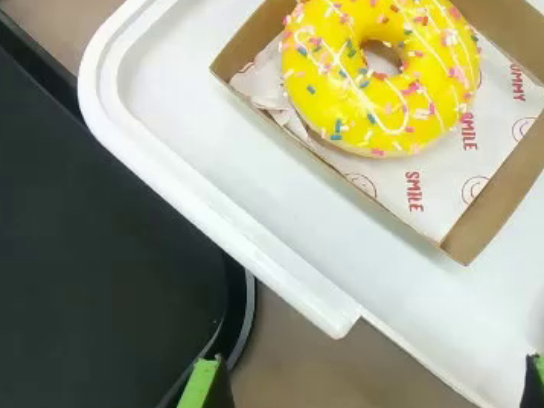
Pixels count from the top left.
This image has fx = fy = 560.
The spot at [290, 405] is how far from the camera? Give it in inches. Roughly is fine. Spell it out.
Nine inches

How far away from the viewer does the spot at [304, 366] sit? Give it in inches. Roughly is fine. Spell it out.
Nine inches

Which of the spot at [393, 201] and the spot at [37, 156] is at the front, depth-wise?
The spot at [393, 201]

